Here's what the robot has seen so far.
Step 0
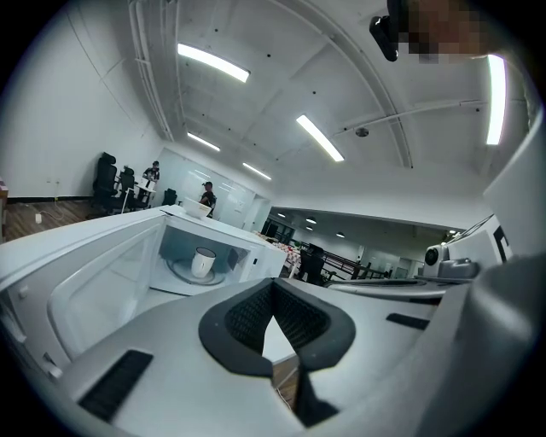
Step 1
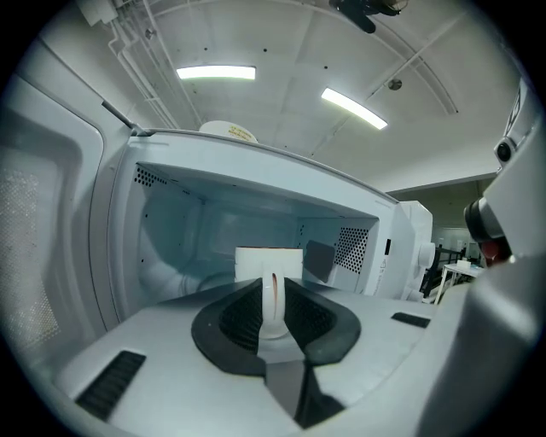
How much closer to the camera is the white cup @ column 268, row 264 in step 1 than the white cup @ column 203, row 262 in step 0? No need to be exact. 0.3 m.
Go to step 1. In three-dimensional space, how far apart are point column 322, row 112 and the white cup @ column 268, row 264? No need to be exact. 3.7 m.
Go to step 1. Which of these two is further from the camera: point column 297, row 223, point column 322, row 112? Point column 322, row 112.
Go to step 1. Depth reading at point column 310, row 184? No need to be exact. 0.1 m.
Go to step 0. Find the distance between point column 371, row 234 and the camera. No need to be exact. 4.4 m.
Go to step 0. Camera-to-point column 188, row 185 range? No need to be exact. 4.4 m.
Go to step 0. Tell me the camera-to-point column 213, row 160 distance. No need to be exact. 4.9 m.
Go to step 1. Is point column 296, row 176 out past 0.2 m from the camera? No.
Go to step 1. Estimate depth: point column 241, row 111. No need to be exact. 2.9 m.
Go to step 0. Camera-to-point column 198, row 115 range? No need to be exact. 3.5 m.
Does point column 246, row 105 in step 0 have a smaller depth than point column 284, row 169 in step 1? No.
